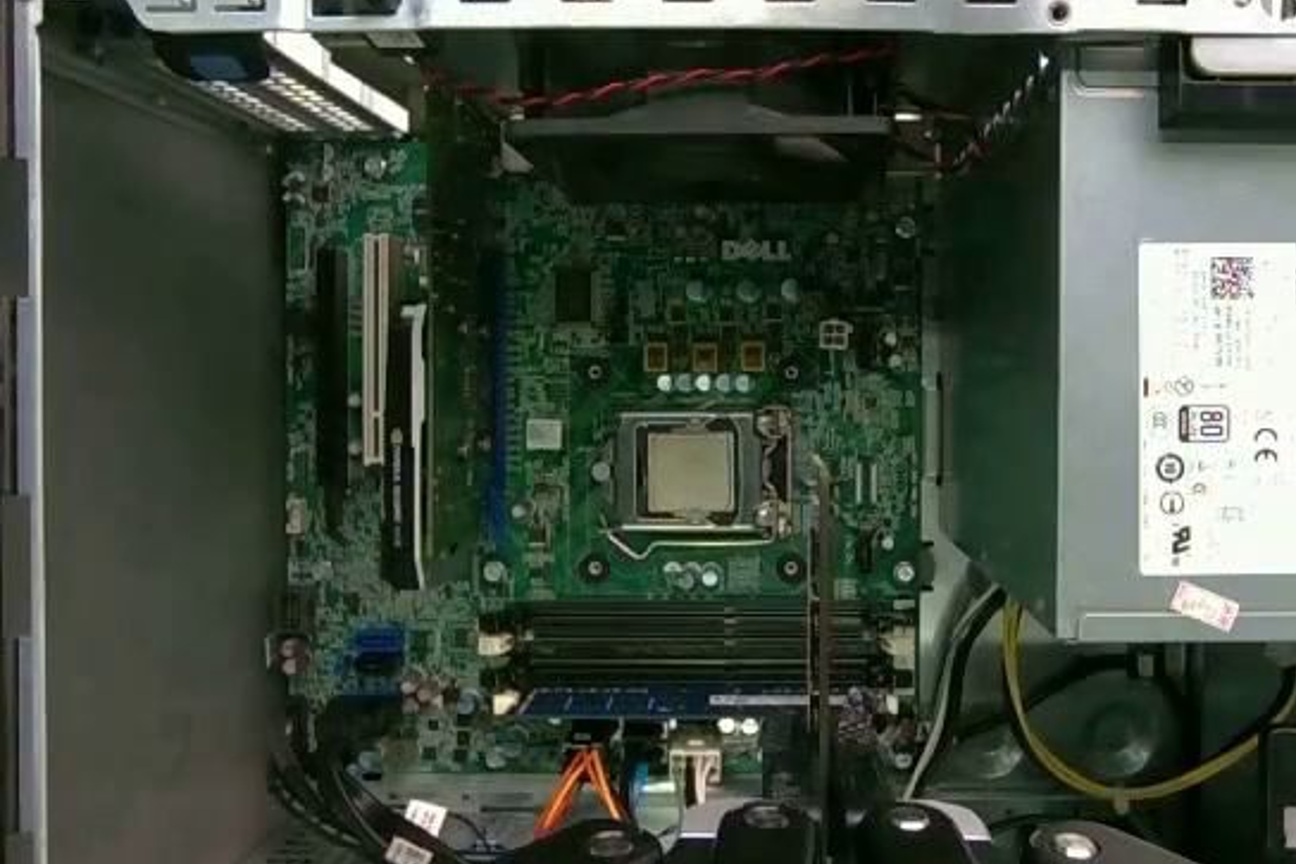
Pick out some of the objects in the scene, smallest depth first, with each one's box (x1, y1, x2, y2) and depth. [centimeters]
1. black cooling fan: [505, 31, 893, 202]; 21.8 cm
2. green computer motherboard: [281, 117, 924, 769]; 35.9 cm

